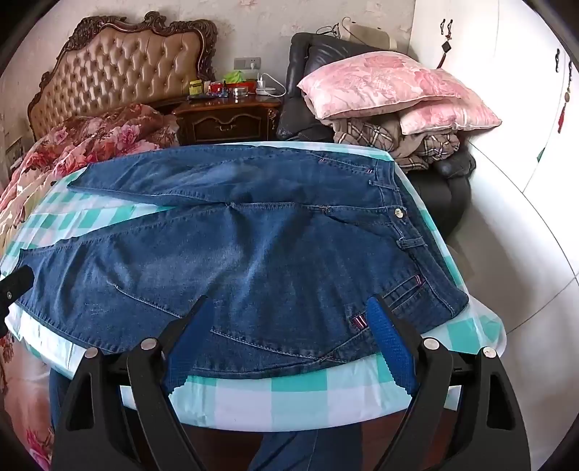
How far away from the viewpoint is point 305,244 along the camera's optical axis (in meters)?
0.297

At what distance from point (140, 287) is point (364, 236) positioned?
319 mm

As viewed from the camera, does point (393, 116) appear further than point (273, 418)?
Yes

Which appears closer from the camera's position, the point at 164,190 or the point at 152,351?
the point at 152,351

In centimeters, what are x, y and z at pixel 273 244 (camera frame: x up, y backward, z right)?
(-0.4, -29.5, -2.3)

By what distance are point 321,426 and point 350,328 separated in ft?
0.362

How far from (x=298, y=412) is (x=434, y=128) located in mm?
918

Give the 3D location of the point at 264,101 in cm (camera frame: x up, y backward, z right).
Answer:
(71.3, -97.9, -13.7)

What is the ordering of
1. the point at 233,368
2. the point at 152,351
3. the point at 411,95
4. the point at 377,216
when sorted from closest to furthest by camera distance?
1. the point at 152,351
2. the point at 233,368
3. the point at 377,216
4. the point at 411,95

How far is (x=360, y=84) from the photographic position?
1.943 ft

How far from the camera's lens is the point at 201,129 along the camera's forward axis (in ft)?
3.245

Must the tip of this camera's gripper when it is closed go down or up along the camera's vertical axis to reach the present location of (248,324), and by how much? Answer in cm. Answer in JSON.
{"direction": "down", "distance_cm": 5.2}

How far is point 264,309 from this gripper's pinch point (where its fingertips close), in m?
0.116

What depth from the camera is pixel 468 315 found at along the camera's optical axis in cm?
23.0

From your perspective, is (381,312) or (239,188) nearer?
(381,312)

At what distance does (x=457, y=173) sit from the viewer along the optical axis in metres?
0.728

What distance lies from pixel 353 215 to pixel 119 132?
1147 millimetres

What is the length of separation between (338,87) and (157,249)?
71.7cm

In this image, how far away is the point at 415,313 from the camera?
0.234m

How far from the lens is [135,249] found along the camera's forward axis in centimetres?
28.6

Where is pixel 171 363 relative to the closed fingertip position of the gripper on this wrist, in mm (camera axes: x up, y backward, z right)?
(-7, 66, -44)

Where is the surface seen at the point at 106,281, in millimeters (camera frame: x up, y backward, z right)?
(-60, -242, -272)

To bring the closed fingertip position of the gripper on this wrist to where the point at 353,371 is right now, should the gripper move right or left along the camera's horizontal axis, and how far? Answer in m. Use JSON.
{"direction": "right", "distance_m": 0.063}

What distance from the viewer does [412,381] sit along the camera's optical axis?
5.7cm

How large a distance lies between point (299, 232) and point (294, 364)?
175mm

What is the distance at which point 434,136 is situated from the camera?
0.667 meters

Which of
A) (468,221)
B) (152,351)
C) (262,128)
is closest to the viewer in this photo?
(152,351)
